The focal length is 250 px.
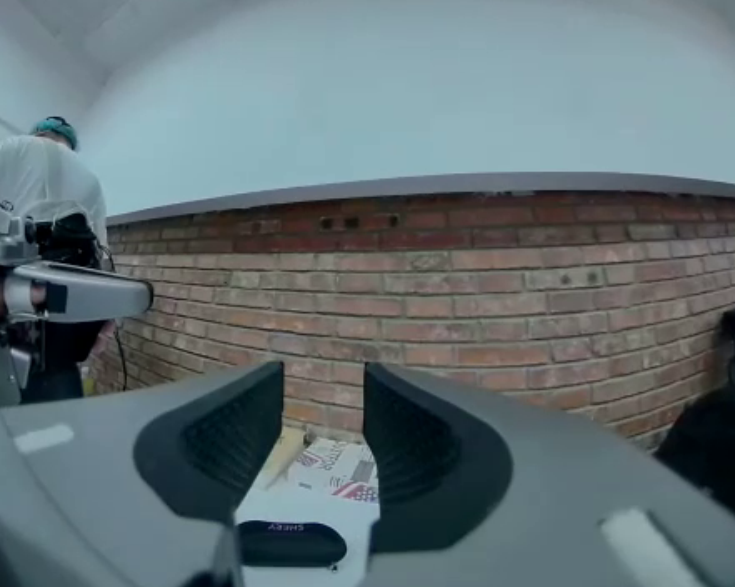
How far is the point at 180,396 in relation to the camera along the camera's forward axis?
0.226 feet

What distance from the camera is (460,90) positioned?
0.530m

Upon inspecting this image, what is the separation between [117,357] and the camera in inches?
31.60

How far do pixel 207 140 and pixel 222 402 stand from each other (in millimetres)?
946

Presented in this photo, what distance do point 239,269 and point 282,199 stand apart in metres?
0.275

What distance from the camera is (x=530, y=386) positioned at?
1.901 ft

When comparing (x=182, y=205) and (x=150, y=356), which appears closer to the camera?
(x=182, y=205)

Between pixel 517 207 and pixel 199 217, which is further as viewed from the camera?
pixel 199 217

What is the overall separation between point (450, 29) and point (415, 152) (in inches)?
21.73

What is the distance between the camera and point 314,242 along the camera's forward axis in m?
0.707

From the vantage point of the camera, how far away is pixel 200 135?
666mm

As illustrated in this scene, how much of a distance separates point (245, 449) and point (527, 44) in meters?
1.083

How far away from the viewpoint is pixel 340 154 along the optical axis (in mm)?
566

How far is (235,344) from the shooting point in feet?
2.344

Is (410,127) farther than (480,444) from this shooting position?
Yes

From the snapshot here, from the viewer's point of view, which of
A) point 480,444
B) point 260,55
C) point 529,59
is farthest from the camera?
point 260,55

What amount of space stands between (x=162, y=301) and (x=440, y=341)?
0.968 m

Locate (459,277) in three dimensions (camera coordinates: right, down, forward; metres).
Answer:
(0.232, -0.035, 0.636)

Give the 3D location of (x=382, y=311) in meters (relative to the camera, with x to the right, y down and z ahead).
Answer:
(0.038, 0.045, 0.657)

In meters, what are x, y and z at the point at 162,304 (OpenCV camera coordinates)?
(-0.770, 0.074, 0.785)

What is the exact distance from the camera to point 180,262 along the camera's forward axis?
791 millimetres

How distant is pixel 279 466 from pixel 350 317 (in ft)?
1.265

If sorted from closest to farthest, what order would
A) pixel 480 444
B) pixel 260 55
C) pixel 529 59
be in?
pixel 480 444 → pixel 529 59 → pixel 260 55
